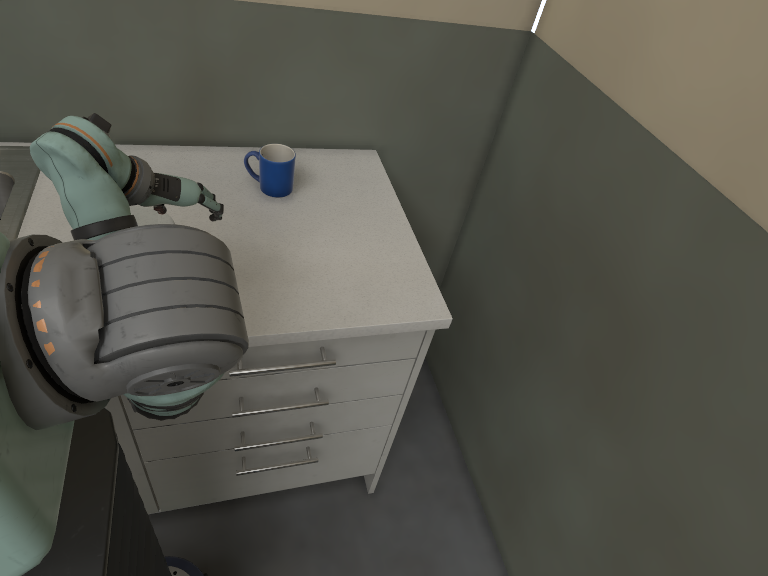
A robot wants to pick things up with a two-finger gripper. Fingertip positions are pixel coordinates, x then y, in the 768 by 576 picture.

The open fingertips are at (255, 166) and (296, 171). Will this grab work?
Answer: Yes

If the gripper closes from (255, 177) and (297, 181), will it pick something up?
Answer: No

